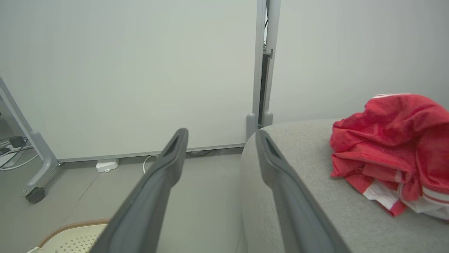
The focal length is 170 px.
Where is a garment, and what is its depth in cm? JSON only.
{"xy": [390, 140], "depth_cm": 22.4}
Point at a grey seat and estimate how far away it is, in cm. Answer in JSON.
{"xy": [373, 232], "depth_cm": 20.0}
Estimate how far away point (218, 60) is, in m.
0.633
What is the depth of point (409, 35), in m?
0.613
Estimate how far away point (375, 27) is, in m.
0.598
